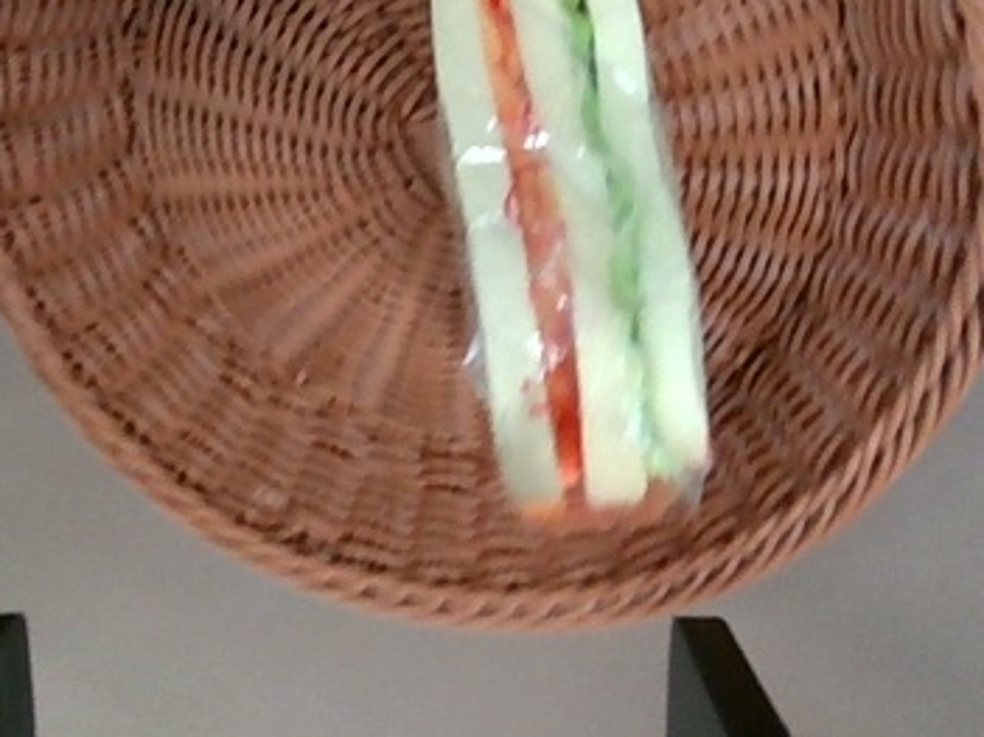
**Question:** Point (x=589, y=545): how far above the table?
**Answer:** 4.3 centimeters

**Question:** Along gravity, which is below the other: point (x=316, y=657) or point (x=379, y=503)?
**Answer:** point (x=316, y=657)

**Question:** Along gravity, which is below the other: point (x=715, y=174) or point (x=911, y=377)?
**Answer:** point (x=715, y=174)

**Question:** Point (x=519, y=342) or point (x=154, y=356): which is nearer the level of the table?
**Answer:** point (x=154, y=356)

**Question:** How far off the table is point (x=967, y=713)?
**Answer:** 0.0 centimeters

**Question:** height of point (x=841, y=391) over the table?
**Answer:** 4.3 centimeters

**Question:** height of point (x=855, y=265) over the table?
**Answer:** 2.6 centimeters

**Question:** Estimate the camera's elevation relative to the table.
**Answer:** 32.2 centimeters

